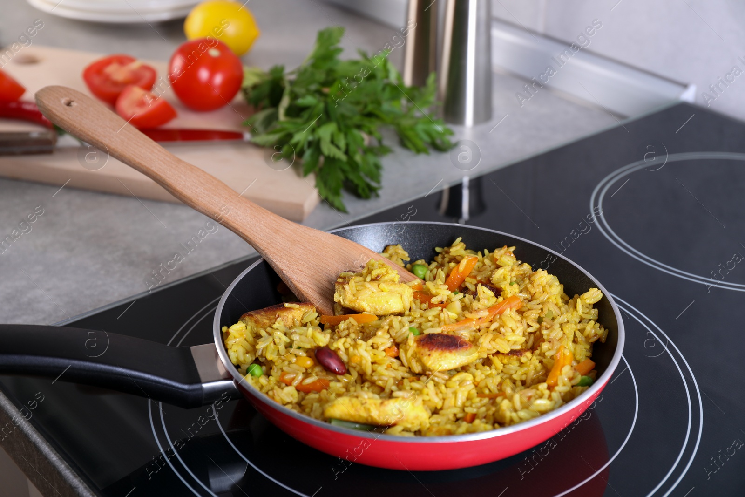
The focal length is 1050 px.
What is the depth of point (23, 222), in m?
0.834
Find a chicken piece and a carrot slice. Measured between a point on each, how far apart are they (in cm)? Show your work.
Chicken piece: pixel (380, 411), depth ≈ 56.5 cm
Carrot slice: pixel (489, 316), depth ≈ 63.7 cm
Gap in the image plane ≈ 8.1 cm
Depth gap = 63.7 − 56.5 = 7.2 cm
Straight-line distance = √(gap in the image plane² + depth gap²) = √(8.1² + 7.2²) = 10.8 cm
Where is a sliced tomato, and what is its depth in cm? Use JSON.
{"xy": [117, 76], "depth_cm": 95.5}
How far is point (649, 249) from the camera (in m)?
0.771
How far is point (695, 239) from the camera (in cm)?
78.4
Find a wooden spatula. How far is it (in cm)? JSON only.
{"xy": [214, 200], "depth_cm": 65.9}
